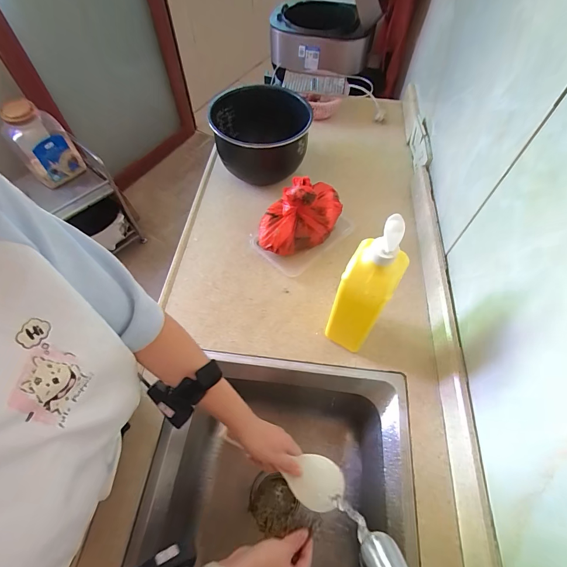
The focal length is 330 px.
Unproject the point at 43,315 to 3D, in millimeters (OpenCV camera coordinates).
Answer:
(-177, 24, 241)

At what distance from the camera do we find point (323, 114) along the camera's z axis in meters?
0.912

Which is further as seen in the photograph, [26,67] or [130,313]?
[26,67]

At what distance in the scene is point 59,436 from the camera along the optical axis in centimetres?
23.9

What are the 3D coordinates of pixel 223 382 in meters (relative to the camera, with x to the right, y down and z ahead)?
(-0.083, 0.136, 0.450)

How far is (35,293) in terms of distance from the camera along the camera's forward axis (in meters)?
0.238

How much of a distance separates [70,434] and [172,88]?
2.332 m

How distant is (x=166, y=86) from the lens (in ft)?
6.852

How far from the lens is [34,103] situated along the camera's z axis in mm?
1274

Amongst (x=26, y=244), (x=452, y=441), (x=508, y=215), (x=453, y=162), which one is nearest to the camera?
(x=26, y=244)

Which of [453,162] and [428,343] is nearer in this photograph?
[428,343]

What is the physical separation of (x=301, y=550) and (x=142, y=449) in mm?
279

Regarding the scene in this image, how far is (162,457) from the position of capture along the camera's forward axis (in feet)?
1.710

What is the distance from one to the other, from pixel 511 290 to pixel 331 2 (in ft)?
3.800

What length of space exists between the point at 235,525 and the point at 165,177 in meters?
1.769

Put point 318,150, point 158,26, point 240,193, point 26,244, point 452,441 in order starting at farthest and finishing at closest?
point 158,26 → point 318,150 → point 240,193 → point 452,441 → point 26,244

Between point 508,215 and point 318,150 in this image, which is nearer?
point 508,215

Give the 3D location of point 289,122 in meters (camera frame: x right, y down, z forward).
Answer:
(0.013, -0.387, 0.786)

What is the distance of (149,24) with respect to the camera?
176.9cm

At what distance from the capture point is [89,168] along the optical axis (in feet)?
4.652

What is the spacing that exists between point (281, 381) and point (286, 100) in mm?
635

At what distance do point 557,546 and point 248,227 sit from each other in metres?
0.669

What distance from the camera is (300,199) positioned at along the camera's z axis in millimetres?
636
